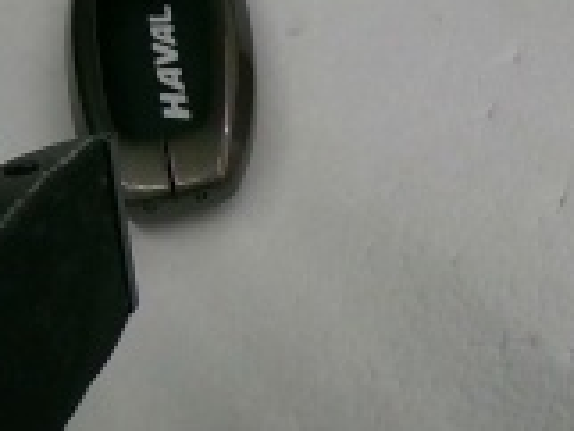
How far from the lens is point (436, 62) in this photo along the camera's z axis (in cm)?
18.4

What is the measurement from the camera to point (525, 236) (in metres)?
0.155

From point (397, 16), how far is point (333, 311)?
0.272ft

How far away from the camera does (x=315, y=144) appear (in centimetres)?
17.5

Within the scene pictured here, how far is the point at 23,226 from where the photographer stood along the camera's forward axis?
0.244 ft

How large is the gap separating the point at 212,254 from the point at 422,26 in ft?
0.259

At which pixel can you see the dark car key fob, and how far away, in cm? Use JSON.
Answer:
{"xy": [162, 76], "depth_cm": 17.8}

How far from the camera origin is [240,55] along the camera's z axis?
174 millimetres

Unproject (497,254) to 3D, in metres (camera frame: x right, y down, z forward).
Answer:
(0.043, 0.008, 0.154)

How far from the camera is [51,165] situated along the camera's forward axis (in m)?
0.082

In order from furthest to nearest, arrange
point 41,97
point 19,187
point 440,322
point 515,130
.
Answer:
point 41,97, point 515,130, point 440,322, point 19,187

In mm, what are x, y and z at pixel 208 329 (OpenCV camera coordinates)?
(-14, 21, 155)

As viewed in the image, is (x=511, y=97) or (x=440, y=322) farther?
(x=511, y=97)

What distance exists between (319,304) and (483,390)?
0.035m

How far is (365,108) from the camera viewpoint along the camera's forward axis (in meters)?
0.179

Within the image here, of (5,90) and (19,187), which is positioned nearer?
(19,187)

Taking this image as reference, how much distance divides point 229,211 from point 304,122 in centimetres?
2.8

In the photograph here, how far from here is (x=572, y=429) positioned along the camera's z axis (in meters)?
0.135
